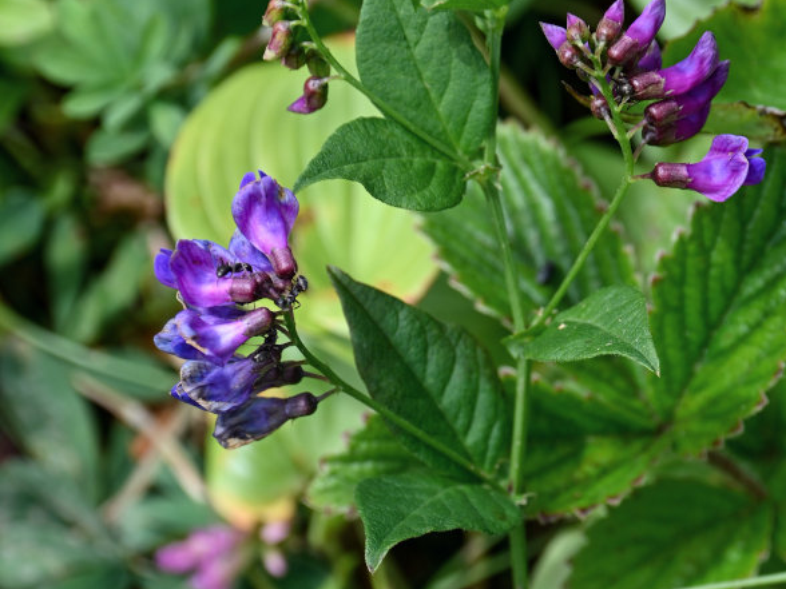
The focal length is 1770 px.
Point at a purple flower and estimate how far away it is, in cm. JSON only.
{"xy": [715, 168], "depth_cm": 30.0}
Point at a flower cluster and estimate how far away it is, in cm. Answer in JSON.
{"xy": [237, 317], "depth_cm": 30.1}
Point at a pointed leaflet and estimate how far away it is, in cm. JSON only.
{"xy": [742, 291], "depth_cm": 36.7}
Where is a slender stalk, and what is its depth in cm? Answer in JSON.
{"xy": [749, 581], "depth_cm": 33.0}
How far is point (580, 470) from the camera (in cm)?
37.0
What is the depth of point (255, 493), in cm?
47.7
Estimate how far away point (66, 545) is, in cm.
51.5
